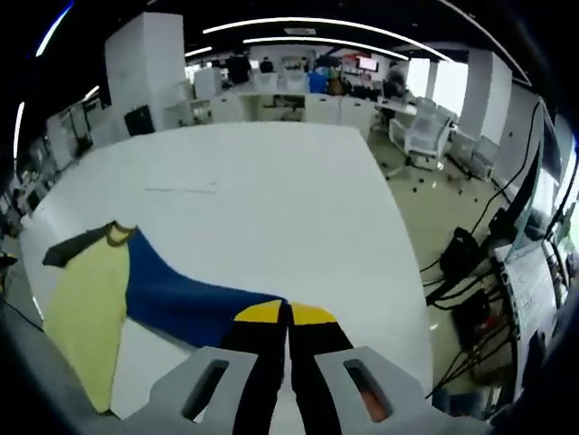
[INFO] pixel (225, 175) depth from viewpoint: 21.4 in.
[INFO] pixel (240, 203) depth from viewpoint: 17.8 in.
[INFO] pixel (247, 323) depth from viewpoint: 3.1 in.
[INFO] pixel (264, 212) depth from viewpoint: 16.8 in.
